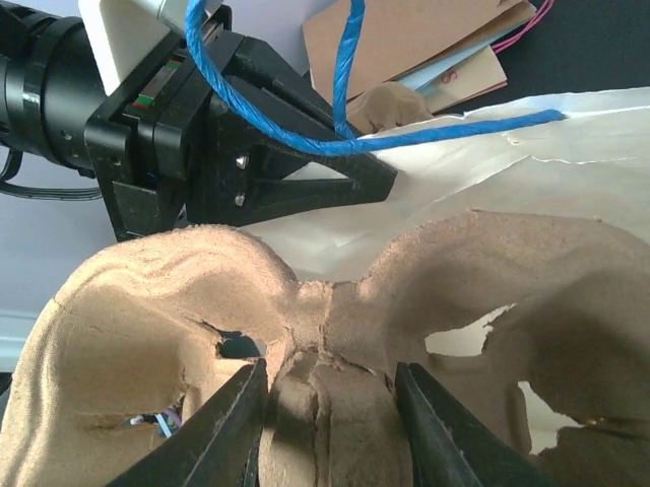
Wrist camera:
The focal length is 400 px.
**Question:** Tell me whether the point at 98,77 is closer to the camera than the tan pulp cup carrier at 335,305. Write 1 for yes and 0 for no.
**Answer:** 0

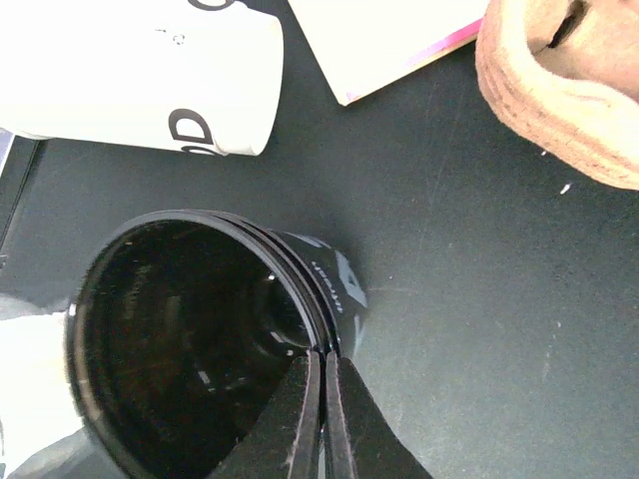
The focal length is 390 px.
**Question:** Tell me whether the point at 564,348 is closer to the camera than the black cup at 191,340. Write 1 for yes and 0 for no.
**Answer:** 0

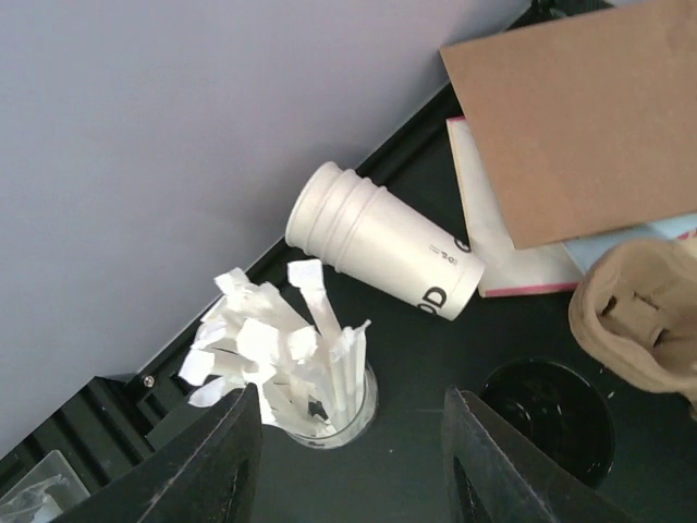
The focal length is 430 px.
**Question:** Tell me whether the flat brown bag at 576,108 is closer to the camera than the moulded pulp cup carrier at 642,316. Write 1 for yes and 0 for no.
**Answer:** 0

